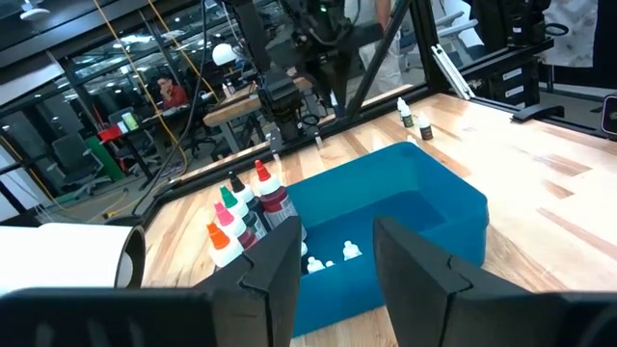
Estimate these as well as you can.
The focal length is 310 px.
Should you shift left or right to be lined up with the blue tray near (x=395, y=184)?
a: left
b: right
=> b
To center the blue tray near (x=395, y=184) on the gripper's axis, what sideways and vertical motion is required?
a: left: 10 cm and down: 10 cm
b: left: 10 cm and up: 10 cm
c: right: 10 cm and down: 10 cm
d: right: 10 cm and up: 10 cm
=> c
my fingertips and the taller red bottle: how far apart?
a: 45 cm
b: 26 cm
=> b
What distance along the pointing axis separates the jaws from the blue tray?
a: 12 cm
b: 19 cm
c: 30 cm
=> c
